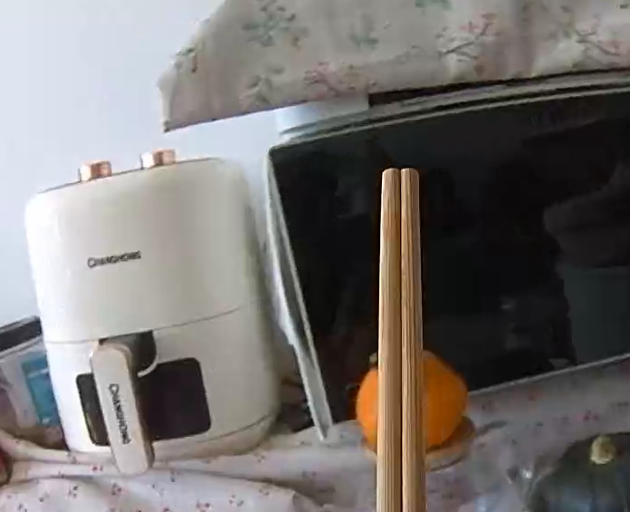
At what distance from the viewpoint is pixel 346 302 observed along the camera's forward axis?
55.7cm

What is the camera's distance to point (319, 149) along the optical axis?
541 mm

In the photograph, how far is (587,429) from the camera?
1.976 ft

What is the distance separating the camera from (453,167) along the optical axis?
21.51 inches

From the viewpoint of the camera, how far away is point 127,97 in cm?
88.4

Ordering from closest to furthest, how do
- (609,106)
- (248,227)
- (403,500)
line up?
(403,500) → (609,106) → (248,227)

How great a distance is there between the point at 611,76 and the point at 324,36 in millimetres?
253

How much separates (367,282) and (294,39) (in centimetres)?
20.8

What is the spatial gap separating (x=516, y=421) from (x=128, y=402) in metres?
0.357

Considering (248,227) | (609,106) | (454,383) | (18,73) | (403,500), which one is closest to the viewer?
(403,500)

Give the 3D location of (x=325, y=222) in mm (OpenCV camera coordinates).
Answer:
(8, -27, 549)

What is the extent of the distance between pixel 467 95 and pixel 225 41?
202mm

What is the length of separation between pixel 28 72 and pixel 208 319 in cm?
52.0

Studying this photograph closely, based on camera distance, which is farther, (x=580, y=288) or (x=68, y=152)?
(x=68, y=152)

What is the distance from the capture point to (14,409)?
0.705m

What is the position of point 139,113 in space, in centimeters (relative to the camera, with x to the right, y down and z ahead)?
(-24.0, -20.0, 88.6)

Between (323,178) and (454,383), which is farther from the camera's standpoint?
(323,178)

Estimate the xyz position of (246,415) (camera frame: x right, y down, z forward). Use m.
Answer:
(-0.069, 0.156, 0.651)

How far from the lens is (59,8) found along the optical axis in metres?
0.875

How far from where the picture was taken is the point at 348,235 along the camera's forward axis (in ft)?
1.805

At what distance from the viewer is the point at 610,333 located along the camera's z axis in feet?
1.874

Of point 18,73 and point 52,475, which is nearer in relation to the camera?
point 52,475

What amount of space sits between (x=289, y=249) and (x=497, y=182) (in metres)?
0.182
